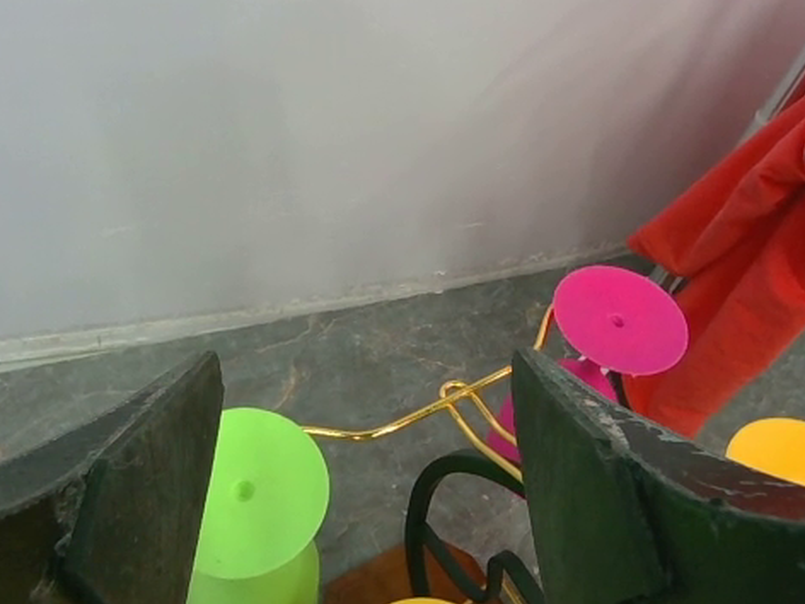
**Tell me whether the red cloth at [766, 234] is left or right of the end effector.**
right

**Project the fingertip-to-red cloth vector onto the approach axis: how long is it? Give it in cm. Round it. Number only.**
24

